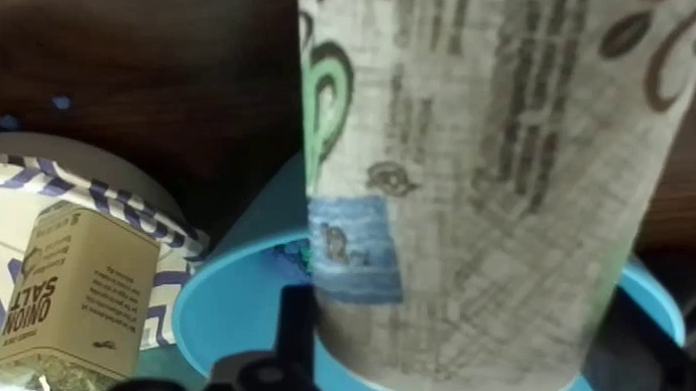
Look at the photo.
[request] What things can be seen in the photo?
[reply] patterned cup, blue container, onion salt jar, patterned paper dish, dark wood table
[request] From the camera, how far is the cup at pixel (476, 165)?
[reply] 0.112 metres
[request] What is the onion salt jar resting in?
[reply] a white dish with a purple pattern
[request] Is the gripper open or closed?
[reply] The gripper is open, with its two dark fingers spread apart.
